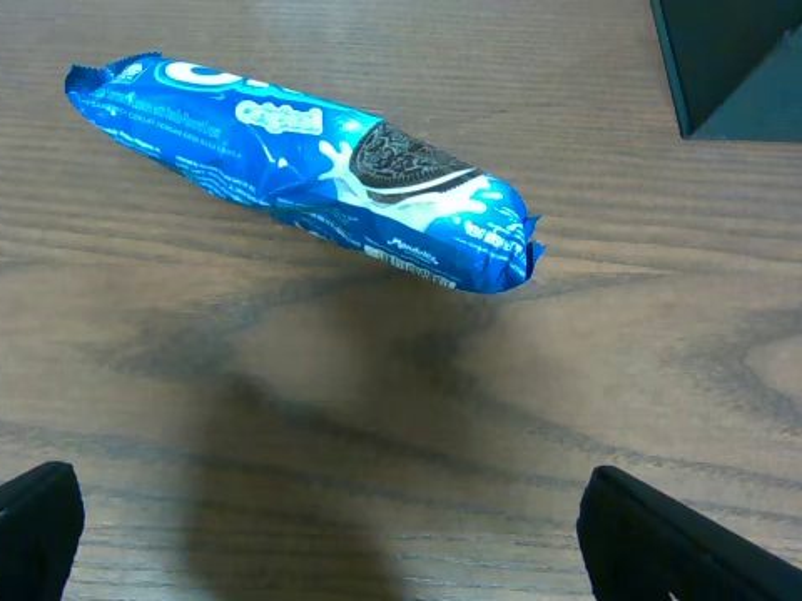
| gripper centering move for the blue Oreo packet near (x=301, y=157) | Left: 0.008 metres, up: 0.033 metres |
| remaining stroke from the gripper tips to the blue Oreo packet near (x=301, y=157) | 0.125 metres |
